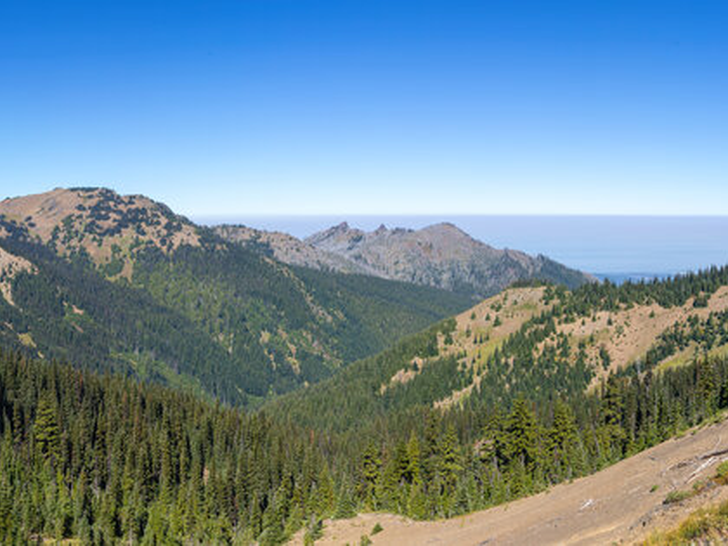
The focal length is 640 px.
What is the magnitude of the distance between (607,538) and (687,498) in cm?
485

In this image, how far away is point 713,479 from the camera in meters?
41.4

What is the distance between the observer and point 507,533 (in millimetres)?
59285

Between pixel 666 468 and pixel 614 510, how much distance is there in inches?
336

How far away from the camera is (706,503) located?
36.7m

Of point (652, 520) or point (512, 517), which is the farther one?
point (512, 517)

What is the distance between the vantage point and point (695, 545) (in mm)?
25679

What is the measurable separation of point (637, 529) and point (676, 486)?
1080cm

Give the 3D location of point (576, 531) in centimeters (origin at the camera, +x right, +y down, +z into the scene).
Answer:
(1411, 1799, 4822)

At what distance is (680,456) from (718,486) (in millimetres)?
19713

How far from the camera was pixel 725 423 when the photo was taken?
6504 centimetres

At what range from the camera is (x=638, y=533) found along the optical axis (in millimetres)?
36332

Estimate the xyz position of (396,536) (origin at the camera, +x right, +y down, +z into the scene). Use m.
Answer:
(2.98, 31.08, 77.71)

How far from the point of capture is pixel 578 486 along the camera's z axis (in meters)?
69.6

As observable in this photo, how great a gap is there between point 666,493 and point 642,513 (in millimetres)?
4187

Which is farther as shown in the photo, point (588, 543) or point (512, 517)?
point (512, 517)

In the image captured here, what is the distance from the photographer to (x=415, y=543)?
70974 millimetres

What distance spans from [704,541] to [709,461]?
2599 centimetres

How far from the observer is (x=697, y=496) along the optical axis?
39048 millimetres

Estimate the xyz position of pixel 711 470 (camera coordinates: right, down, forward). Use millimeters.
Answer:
(21254, 12515, 45429)
